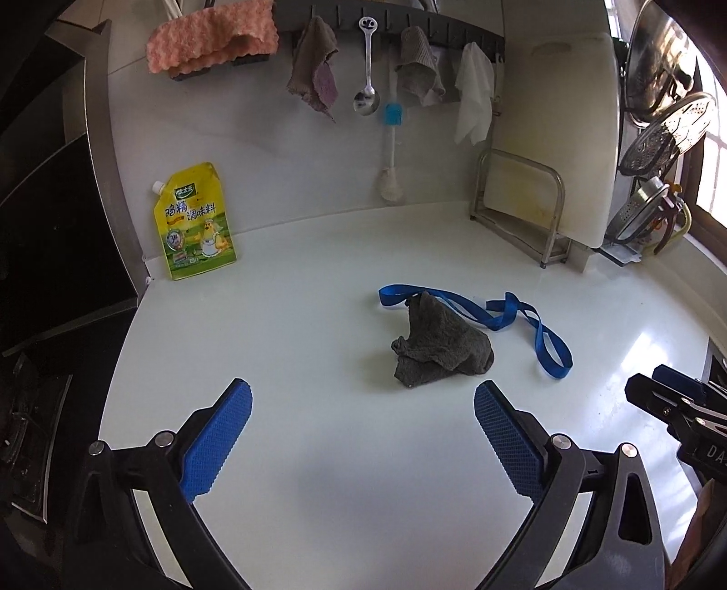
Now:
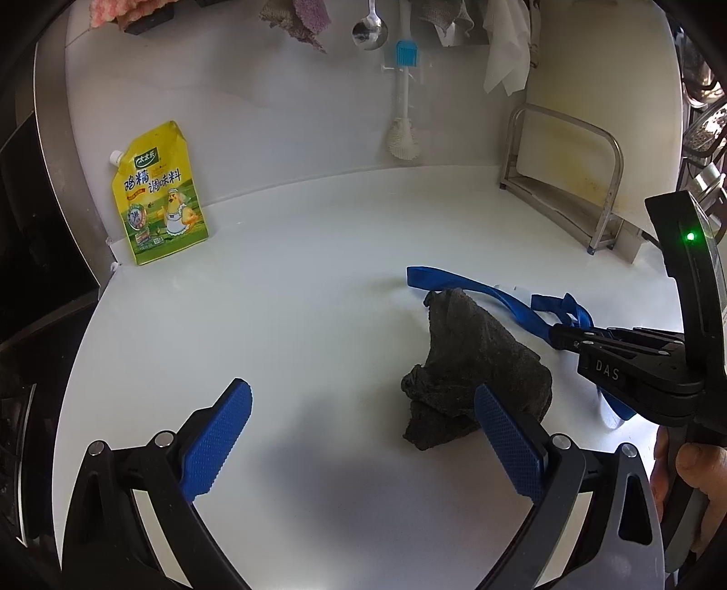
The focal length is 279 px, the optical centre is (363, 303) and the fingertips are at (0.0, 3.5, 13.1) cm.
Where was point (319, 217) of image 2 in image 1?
[325, 247]
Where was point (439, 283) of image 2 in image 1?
[413, 295]
